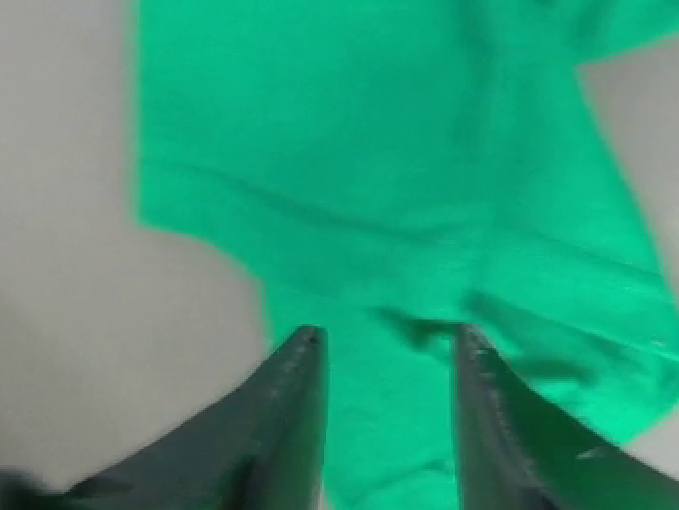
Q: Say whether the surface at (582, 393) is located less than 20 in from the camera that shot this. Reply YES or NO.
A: YES.
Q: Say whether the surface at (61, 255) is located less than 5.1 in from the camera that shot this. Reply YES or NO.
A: NO.
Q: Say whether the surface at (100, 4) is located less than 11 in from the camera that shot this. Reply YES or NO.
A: YES.
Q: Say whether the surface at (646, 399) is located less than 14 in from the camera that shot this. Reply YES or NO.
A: YES.
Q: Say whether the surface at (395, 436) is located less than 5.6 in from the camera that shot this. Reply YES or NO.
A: NO.
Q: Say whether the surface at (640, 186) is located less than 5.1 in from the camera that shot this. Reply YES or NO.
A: NO.
